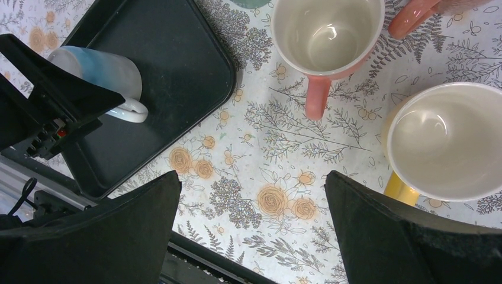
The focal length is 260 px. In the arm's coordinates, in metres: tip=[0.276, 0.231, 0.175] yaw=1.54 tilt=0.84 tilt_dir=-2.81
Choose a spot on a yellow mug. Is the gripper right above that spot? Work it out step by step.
Yellow mug: pixel (444, 142)
Spot straight below the gripper: (306, 146)
Offset right in the image ≈ 0.140 m
Offset up in the image ≈ 0.009 m
Image right, in the arm's axes = (cos(yaw), sin(yaw)) = (cos(1.54), sin(1.54)) = (0.031, 1.000)
Image up, in the arm's axes = (-sin(yaw), cos(yaw)) = (-1.000, 0.031)
Move = offset right × image right + offset up × image up = 0.140 × (0.031, 1.000) + 0.009 × (-1.000, 0.031) = (-0.005, 0.140) m
Goal = tip + move = (0.276, 0.231) + (-0.005, 0.140) = (0.271, 0.371) m
Length of the move = √((-0.005)² + 0.140²) = 0.140 m
Lined up (within 0.02 m)? 0.140 ≥ 0.02, so no
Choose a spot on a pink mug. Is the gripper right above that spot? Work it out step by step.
Pink mug: pixel (325, 35)
Spot straight below the gripper: (306, 146)
Offset right in the image ≈ 0.021 m
Offset up in the image ≈ 0.126 m
Image right, in the arm's axes = (cos(yaw), sin(yaw)) = (cos(1.54), sin(1.54)) = (0.031, 1.000)
Image up, in the arm's axes = (-sin(yaw), cos(yaw)) = (-1.000, 0.031)
Move = offset right × image right + offset up × image up = 0.021 × (0.031, 1.000) + 0.126 × (-1.000, 0.031) = (-0.125, 0.025) m
Goal = tip + move = (0.276, 0.231) + (-0.125, 0.025) = (0.151, 0.256) m
Length of the move = √((-0.125)² + 0.025²) = 0.127 m
Lined up (within 0.02 m)? 0.127 ≥ 0.02, so no
